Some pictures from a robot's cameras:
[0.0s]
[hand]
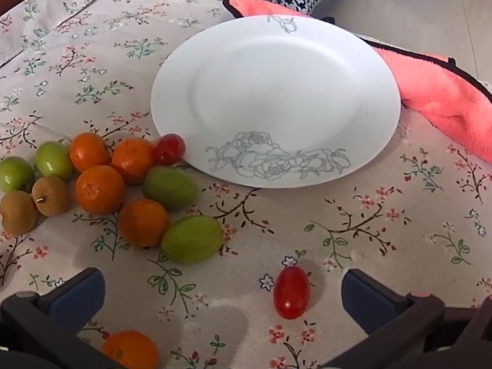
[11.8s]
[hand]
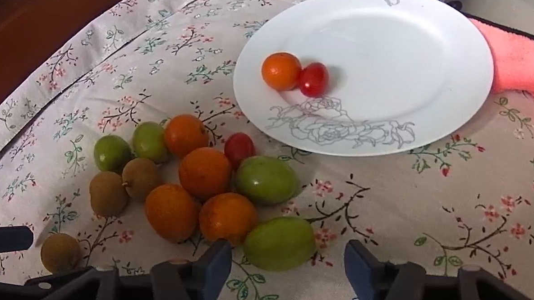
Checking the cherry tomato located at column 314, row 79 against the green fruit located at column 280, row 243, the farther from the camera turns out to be the cherry tomato.
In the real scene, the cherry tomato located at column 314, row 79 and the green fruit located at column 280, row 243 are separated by 125 mm, point to point.
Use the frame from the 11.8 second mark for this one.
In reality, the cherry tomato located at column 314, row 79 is 21 mm wide.
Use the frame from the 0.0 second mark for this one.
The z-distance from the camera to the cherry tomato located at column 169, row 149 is 242 mm.
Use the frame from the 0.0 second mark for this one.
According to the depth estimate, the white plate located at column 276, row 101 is 297 mm from the camera.
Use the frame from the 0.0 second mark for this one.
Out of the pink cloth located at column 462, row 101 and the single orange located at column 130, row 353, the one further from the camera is the pink cloth.
